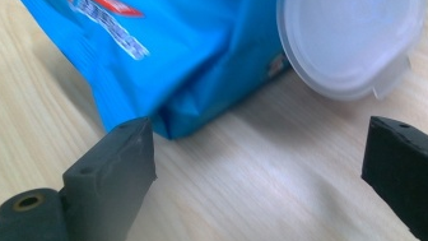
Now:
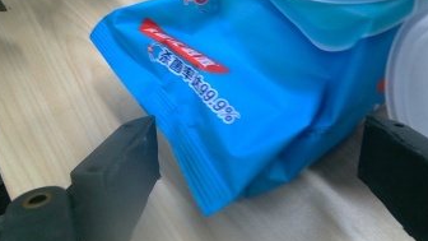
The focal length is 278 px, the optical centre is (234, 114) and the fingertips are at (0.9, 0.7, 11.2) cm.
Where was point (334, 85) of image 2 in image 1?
[234, 21]
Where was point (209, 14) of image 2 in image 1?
out of view
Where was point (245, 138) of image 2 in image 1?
[150, 71]
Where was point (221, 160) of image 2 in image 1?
[129, 92]
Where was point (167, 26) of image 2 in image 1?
out of view
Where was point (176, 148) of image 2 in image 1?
[94, 88]
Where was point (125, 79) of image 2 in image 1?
[50, 32]
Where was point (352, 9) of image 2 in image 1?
out of view
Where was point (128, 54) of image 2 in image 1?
[51, 6]
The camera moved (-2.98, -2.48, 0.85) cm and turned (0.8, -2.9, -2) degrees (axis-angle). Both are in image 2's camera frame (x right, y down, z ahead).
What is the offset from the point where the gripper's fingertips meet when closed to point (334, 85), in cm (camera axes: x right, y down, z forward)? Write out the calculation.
In image 1: (234, 21)
Lens distortion: small
Corrected for the turn = (234, 21) rotated by (-0.8, 2.9, 2) degrees = (251, 25)
Parallax in x = 251 − 334 = -83 px
Pixels from centre = 251 − 234 = 17 px
Depth = (focal length × move right − pixels from centre × move ahead) ÷ parallax = (278 × (-2.98) − 17 × 0.85) ÷ (-83) = (-828.44 − 14.45) ÷ (-83) = -842.89 ÷ (-83) = 10.2 cm
Right of the camera = (x − centre x) × depth ÷ focal length = (334 − 234) × 10.2 ÷ 278 = 3.7 cm
Down from the camera = (y − centre y) × depth ÷ focal length = (85 − 114) × 10.2 ÷ 278 = -1.1 cm
From the fingertips = (right, down, depth) − fingertips = (3.7, -1.1, 10.2) − (0.9, 0.7, 11.2) = (2.8, -1.8, -1.0) cm
Would the fingertips close on that exact spot? no
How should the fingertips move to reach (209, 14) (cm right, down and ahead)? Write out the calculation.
In image 1: out of view, so can't triangulate
Depth ≈ 13.0 cm
Right of the camera = (x − centre x) × depth ÷ focal length = (209 − 234) × 13.0 ÷ 278 = -1.2 cm
Down from the camera = (y − centre y) × depth ÷ focal length = (14 − 114) × 13.0 ÷ 278 = -4.7 cm
From the fingertips = (right, down, depth) − fingertips = (-1.2, -4.7, 13.0) − (0.9, 0.7, 11.2) = (-2.1, -5.4, 1.8) cm
Would the fingertips close on that exact spot? no
